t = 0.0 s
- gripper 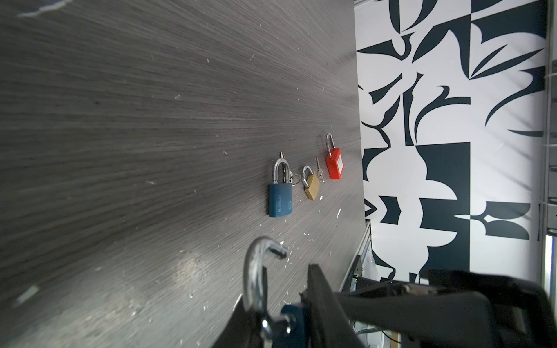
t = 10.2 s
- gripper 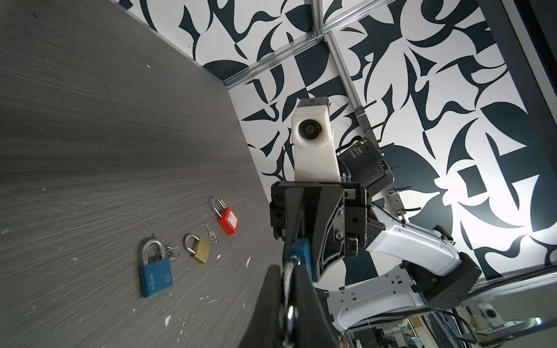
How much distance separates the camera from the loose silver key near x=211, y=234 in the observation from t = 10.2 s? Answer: 15.4 in
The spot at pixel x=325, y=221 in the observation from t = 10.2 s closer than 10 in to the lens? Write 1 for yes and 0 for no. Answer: 1
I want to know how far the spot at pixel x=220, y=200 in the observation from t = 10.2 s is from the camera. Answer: 18.3 in
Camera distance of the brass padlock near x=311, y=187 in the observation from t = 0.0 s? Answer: 11.9 in
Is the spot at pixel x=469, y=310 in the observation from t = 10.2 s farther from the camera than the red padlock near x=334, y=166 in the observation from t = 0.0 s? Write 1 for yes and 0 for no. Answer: 1
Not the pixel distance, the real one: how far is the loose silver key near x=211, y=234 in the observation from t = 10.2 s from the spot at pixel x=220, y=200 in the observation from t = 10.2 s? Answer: 3.5 in
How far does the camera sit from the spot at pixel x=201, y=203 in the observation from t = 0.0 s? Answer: 5.8 in
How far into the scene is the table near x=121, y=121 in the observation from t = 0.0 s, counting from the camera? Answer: 4.3 in
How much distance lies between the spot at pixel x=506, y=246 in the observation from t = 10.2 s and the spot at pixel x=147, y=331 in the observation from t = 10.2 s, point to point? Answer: 40.0 in
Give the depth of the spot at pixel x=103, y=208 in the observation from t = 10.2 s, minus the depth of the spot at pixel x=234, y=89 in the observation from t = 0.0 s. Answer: 2.1 in
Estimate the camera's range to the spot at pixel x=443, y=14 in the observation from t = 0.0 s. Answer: 22.1 in
